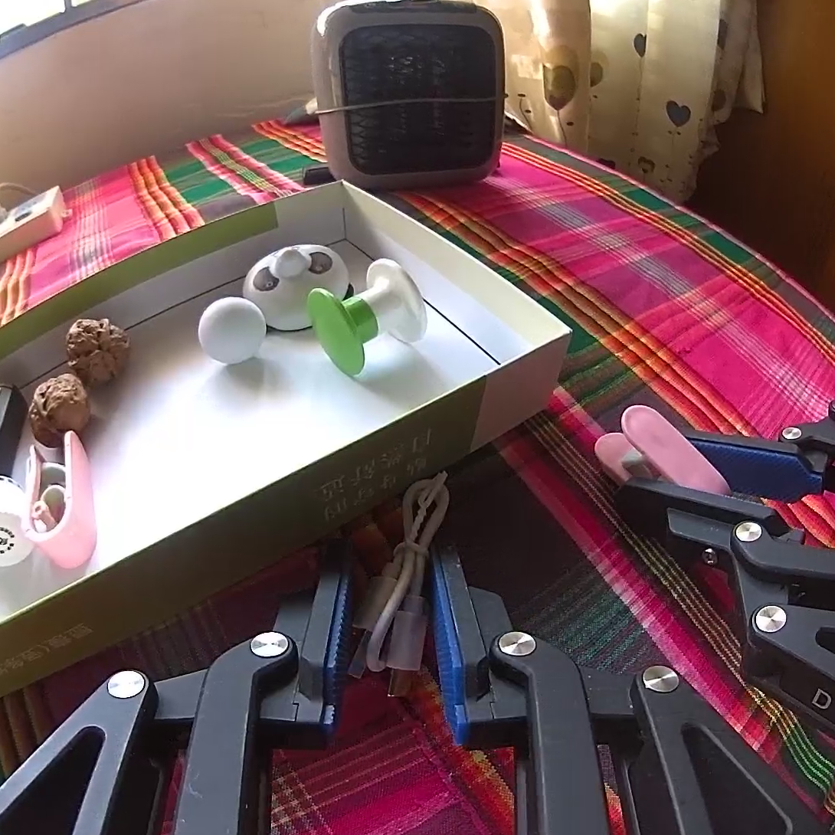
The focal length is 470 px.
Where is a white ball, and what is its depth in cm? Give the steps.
Location: (231, 329)
Endpoints: (216, 360), (247, 298)
Size in pixels = √((247 − 216)² + (360 − 298)²) = 69 px
Real size ≈ 2.6 cm
Distance from the camera = focal length × real size ÷ size in pixels = 470 × 2.6 ÷ 69 = 17.7 cm
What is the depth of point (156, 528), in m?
0.133
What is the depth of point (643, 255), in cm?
23.4
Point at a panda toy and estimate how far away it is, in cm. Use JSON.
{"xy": [295, 277], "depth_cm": 18.2}
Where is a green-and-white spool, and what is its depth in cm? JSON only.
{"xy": [367, 317], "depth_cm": 15.7}
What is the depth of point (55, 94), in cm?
32.6
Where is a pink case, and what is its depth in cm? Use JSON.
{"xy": [666, 437], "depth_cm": 12.1}
